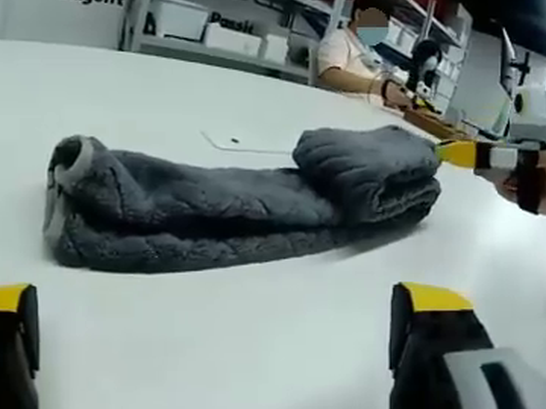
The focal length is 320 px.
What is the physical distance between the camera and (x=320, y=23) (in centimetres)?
293.1

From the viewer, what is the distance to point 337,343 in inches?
6.81

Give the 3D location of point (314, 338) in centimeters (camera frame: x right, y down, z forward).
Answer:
(2.6, 7.7, 17.2)

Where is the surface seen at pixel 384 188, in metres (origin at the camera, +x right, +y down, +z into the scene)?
(0.092, -0.010, 0.253)

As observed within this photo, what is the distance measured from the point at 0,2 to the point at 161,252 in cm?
252.1

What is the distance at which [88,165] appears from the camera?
14.5cm

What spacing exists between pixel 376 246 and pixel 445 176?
436mm

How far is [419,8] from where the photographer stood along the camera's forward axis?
2.803 meters

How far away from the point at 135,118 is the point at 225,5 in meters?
2.565

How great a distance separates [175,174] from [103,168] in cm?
4.6

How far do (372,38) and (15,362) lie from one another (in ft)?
6.034

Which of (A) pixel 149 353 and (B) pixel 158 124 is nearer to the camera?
(A) pixel 149 353

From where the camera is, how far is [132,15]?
1903 millimetres

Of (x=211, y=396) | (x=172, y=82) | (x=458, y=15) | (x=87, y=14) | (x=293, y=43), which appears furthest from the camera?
(x=458, y=15)

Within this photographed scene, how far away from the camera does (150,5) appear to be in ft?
5.980

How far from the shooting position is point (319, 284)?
8.47 inches

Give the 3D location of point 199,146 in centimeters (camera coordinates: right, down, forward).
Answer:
(-8.2, -6.5, 34.6)

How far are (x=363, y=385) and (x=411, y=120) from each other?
133.1cm

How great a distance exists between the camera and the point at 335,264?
9.46 inches

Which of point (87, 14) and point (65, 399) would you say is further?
point (87, 14)

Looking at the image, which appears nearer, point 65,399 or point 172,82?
point 65,399

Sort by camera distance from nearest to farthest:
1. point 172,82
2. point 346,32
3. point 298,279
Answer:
point 298,279
point 172,82
point 346,32

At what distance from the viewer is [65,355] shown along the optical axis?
10.8cm
